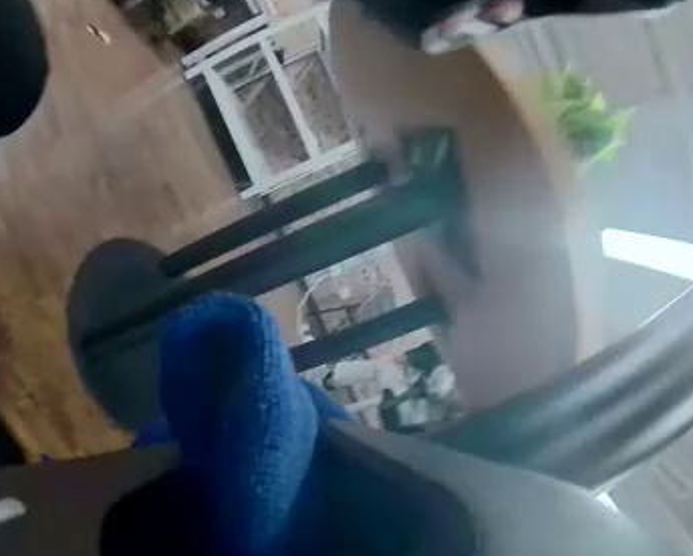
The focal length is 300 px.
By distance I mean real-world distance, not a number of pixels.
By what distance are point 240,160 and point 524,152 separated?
224.9 cm

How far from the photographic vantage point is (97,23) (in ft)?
2.581

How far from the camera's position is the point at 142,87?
41.85 inches

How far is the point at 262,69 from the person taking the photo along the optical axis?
2183 mm

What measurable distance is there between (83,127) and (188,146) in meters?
0.805

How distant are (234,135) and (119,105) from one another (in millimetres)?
1100

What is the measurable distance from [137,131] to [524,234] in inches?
50.89

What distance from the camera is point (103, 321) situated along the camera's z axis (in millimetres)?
550

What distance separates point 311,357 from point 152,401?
443 millimetres

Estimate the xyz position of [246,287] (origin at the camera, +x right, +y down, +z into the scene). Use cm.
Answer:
(-17.3, 1.6, 51.0)

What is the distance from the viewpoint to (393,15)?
107 mm

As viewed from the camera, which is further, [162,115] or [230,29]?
[230,29]

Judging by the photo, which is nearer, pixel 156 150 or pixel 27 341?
pixel 27 341

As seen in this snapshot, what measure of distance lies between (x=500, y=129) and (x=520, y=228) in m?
0.099

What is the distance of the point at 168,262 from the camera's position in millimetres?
852

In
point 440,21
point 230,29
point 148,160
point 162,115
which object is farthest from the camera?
point 230,29

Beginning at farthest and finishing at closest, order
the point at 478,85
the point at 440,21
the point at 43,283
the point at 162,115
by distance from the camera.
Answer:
the point at 162,115 → the point at 43,283 → the point at 478,85 → the point at 440,21

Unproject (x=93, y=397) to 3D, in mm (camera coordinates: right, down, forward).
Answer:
(-488, 244, 454)

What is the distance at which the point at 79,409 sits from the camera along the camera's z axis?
1.350 feet

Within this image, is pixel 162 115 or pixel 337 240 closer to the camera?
pixel 337 240

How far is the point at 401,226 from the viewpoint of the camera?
49.0cm

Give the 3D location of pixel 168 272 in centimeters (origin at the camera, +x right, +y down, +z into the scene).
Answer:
(-55.7, -1.4, 85.2)

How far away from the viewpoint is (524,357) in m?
0.397
